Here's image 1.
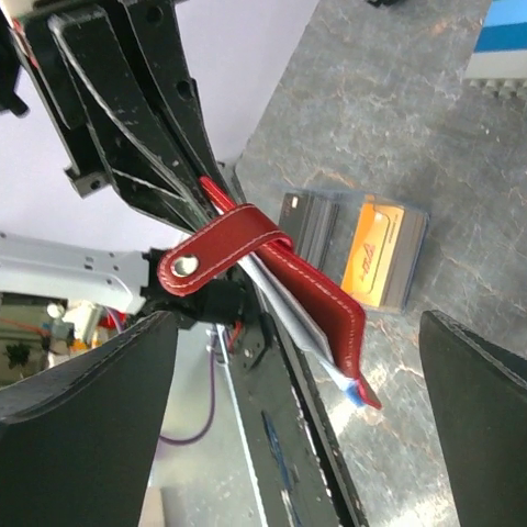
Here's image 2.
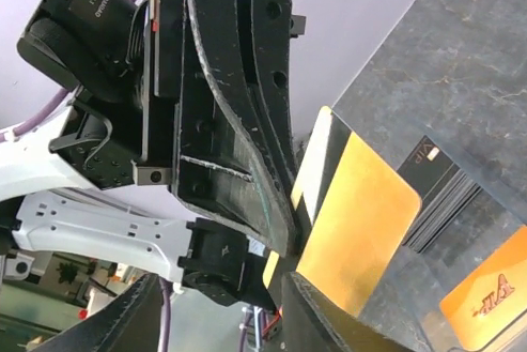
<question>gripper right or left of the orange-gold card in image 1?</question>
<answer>Left</answer>
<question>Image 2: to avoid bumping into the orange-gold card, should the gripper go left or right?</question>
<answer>Left</answer>
